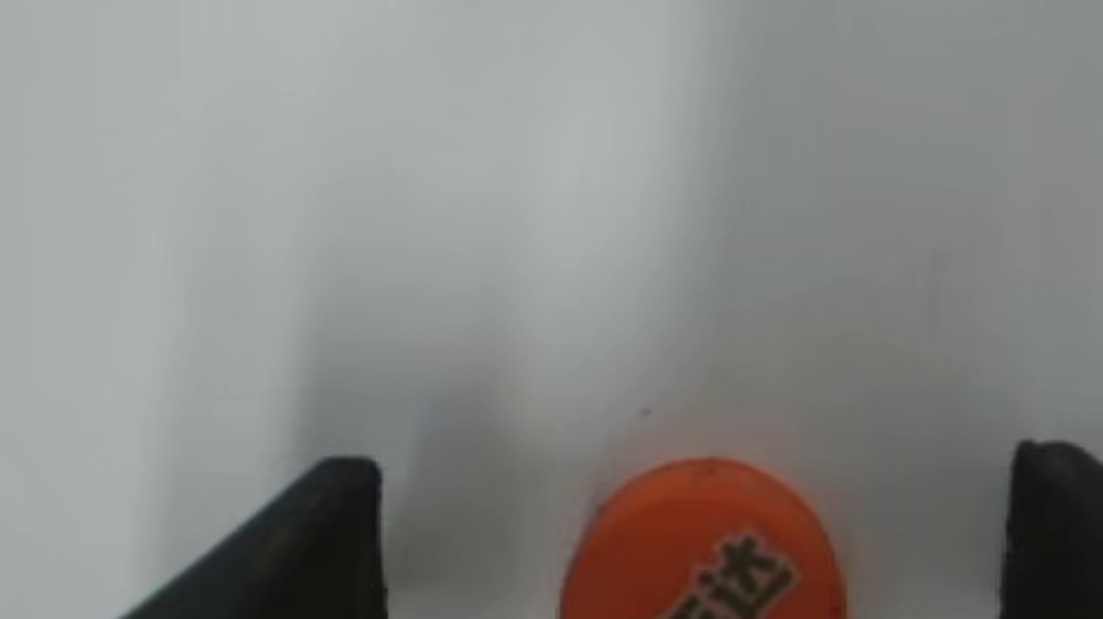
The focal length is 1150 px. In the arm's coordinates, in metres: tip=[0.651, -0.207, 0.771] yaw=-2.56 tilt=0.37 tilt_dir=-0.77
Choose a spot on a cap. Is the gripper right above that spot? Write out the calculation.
Cap: at (702, 615)
Going straight down, the gripper lands at: (702, 542)
Gap right in the image ≈ 0.001 m
Gap up in the image ≈ -0.003 m
Image right, in the arm's axes = (cos(yaw), sin(yaw)) = (cos(-2.56), sin(-2.56)) = (-0.836, -0.549)
Image up, in the arm's axes = (-sin(yaw), cos(yaw)) = (0.549, -0.836)
Move = gap right · image right + gap up · image up = 0.001 · (-0.836, -0.549) + (-0.003) · (0.549, -0.836) = (-0.002, 0.002) m
Goal = tip + move = (0.651, -0.207) + (-0.002, 0.002) = (0.649, -0.205) m
Length of the move = √((-0.002)² + 0.002²) = 0.003 m
Lined up (within 0.02 m)? 0.003 < 0.02, so yes
